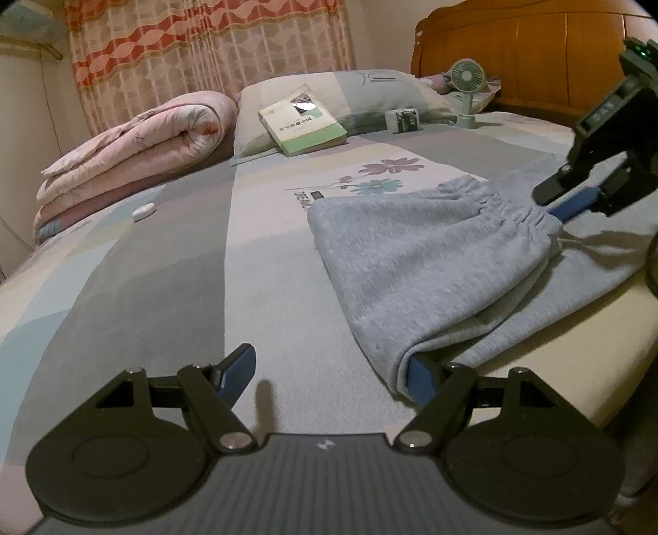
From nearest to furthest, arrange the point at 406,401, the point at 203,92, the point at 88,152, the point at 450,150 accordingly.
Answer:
the point at 406,401
the point at 450,150
the point at 88,152
the point at 203,92

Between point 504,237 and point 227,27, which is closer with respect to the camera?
point 504,237

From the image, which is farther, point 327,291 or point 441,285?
point 327,291

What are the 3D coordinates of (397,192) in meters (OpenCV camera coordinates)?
(0.095, -0.112, 0.384)

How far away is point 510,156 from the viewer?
0.454 metres

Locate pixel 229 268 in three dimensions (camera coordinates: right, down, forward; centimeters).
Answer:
(-9.2, -0.9, 28.3)

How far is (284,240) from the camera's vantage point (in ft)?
1.016

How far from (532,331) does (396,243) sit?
0.104 meters

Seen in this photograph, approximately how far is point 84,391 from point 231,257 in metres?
0.193

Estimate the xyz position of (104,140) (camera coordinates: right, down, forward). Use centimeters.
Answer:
(-76.5, -47.3, 77.4)

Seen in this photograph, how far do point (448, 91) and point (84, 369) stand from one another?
143.0 centimetres

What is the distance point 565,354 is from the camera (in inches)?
5.23

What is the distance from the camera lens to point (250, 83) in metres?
2.054

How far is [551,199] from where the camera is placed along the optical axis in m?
0.180

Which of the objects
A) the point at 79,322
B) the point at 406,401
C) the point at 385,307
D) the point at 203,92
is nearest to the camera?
the point at 406,401

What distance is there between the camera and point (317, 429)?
133mm

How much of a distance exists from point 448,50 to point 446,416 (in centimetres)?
177.8

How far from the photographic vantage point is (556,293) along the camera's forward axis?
0.160m

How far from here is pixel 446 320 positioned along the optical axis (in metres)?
0.140

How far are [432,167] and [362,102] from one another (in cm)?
48.1

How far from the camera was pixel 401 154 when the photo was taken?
0.553m

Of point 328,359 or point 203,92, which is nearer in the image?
point 328,359

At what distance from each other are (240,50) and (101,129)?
4.334 feet
